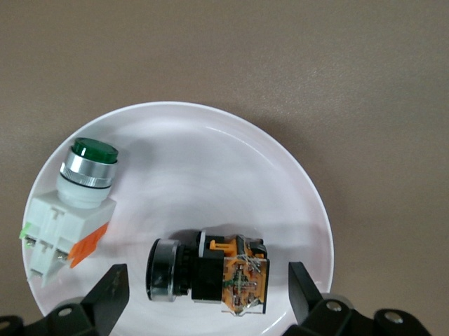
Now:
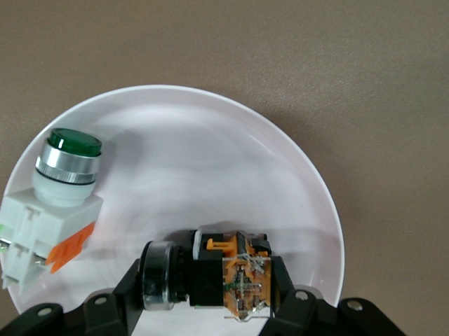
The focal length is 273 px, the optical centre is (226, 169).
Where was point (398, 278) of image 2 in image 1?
[382, 277]
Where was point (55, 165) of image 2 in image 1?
[77, 171]
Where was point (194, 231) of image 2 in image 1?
[199, 232]
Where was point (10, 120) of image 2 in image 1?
[34, 128]
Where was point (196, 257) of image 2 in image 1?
[201, 255]
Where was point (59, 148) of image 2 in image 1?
[82, 155]
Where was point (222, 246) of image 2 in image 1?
[223, 247]
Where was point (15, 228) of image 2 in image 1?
[42, 226]
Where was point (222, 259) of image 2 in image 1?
[224, 258]
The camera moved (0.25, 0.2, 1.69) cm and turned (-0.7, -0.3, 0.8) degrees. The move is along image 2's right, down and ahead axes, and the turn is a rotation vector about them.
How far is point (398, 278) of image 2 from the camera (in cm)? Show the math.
In image 1: (382, 277)
Lens distortion: small
Without the rotation = (382, 277) rotated by (0.7, 0.3, -0.8) degrees = (385, 271)
Shift in x = 385 - 398 = -13 px
Pixels from centre = 385 - 226 = 159 px
Depth = (focal length * move right - pixels from centre * move ahead) / shift = (273 * 0.25 - 159 * 1.69) / (-13) = (68.25 - 268.71) / (-13) = -200.46 / (-13) = 15.4 cm
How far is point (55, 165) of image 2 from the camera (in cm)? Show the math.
In image 1: (77, 171)
Lens distortion: small
Without the rotation = (77, 171) rotated by (0.7, 0.3, -0.8) degrees = (79, 170)
Shift in x = 79 - 55 = 24 px
Pixels from centre = 79 - 226 = -147 px
Depth = (focal length * move right - pixels from centre * move ahead) / shift = (273 * 0.25 - (-147) * 1.69) / 24 = (68.25 - (-248.43)) / 24 = 316.68 / 24 = 13.2 cm
